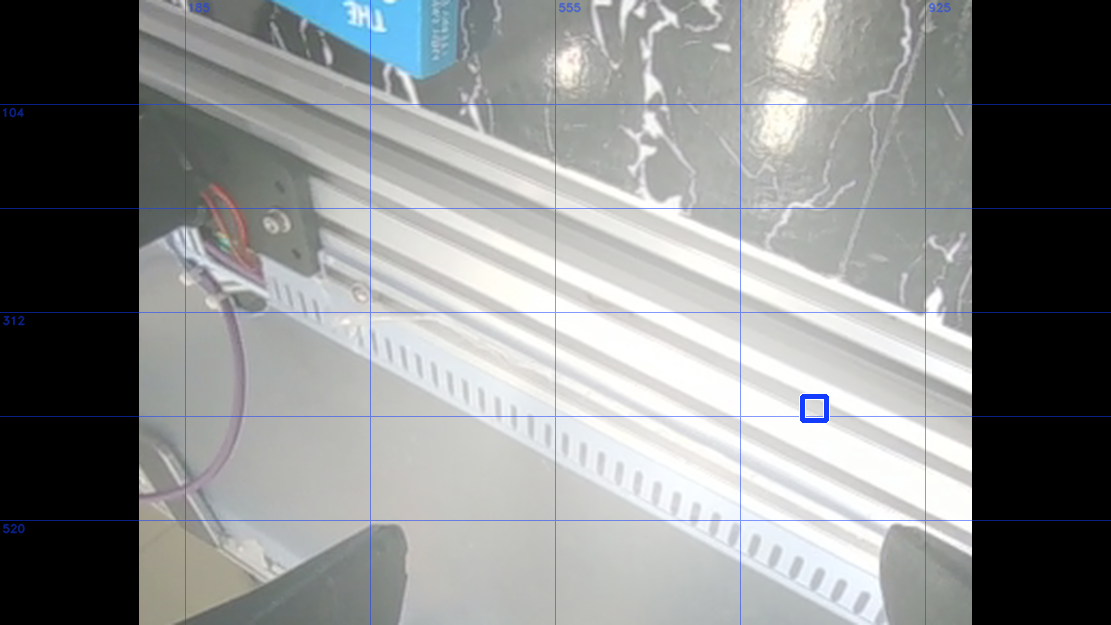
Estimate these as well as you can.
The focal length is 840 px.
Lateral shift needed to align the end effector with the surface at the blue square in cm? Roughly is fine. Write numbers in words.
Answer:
seven centimetres right
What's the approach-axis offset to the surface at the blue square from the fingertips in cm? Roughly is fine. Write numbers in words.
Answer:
fourteen centimetres
